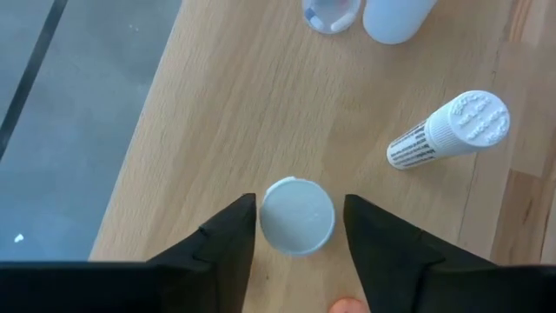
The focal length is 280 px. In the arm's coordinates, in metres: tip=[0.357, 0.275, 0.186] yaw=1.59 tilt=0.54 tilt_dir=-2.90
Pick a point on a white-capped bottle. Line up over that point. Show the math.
White-capped bottle: pixel (296, 216)
Going straight down, the gripper lands at: (305, 208)
Gap right in the image ≈ -0.002 m
Gap up in the image ≈ -0.003 m
Image right, in the arm's axes = (cos(yaw), sin(yaw)) = (cos(1.59), sin(1.59)) = (-0.019, 1.000)
Image up, in the arm's axes = (-sin(yaw), cos(yaw)) = (-1.000, -0.019)
Move = gap right · image right + gap up · image up = -0.002 · (-0.019, 1.000) + (-0.003) · (-1.000, -0.019) = (0.003, -0.002) m
New position = tip + move = (0.357, 0.275) + (0.003, -0.002) = (0.360, 0.273) m
Length of the move = √(0.003² + (-0.002)²) = 0.004 m
Already lined up (within 0.02 m)? 0.004 < 0.02, so yes
